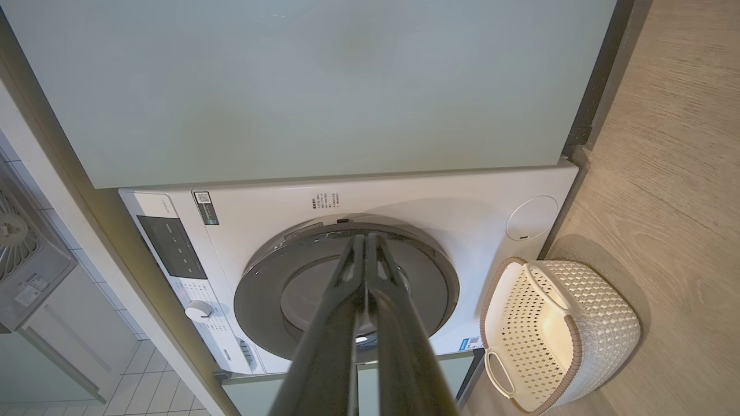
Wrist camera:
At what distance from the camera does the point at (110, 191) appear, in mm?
450 millimetres
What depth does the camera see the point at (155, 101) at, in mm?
360 millimetres
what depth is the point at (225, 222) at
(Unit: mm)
475 millimetres
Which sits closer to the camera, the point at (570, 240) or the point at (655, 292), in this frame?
the point at (655, 292)
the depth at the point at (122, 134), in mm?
375 millimetres
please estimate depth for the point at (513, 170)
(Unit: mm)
499 millimetres
